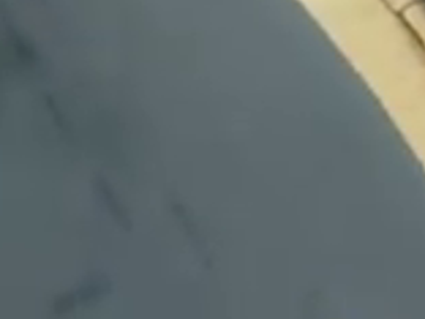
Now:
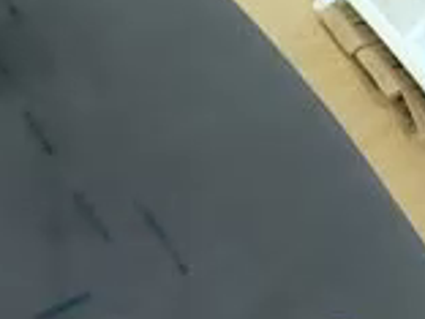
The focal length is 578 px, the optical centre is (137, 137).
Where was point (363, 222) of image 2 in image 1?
[396, 203]
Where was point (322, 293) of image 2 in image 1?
[344, 279]
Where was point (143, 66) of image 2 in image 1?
[167, 40]
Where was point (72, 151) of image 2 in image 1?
[92, 131]
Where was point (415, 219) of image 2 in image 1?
out of view
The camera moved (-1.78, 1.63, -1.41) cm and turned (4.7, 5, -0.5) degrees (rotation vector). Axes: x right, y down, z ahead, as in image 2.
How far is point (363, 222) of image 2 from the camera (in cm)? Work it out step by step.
Match in image 1: (396, 203)
Lens distortion: too large to triangulate
Depth by eye ~ 38.9 cm
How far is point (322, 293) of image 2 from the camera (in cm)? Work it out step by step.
Match in image 1: (344, 279)
Lens distortion: too large to triangulate
Depth by eye ~ 35.0 cm
